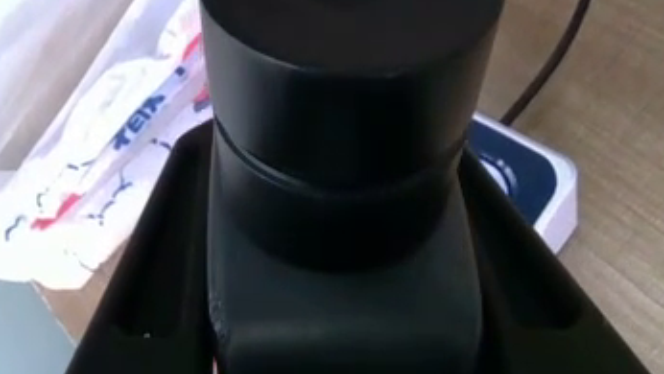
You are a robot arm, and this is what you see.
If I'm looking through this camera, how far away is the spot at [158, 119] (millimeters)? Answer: 314 mm.
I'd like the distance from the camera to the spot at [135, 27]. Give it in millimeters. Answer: 308 mm.
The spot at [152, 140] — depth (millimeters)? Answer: 320 mm.
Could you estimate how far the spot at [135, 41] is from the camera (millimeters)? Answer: 308 mm.
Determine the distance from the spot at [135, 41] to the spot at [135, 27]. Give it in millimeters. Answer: 7 mm.
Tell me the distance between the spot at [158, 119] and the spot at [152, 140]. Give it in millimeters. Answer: 13 mm.
